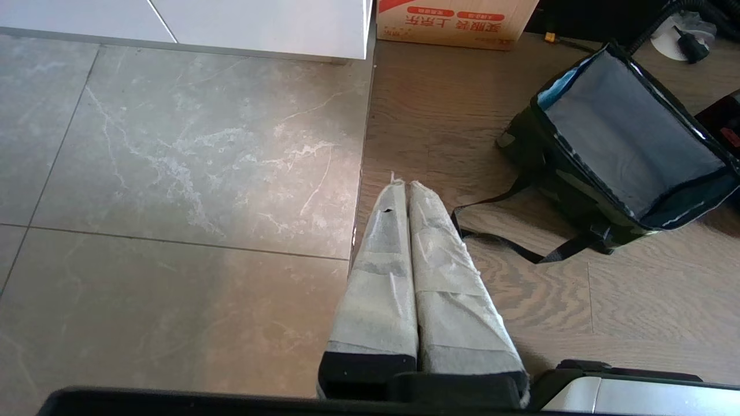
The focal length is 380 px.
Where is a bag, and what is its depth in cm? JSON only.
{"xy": [607, 145], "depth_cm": 75.6}
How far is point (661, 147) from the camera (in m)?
0.68
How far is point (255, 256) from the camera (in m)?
0.69
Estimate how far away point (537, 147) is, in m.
0.64
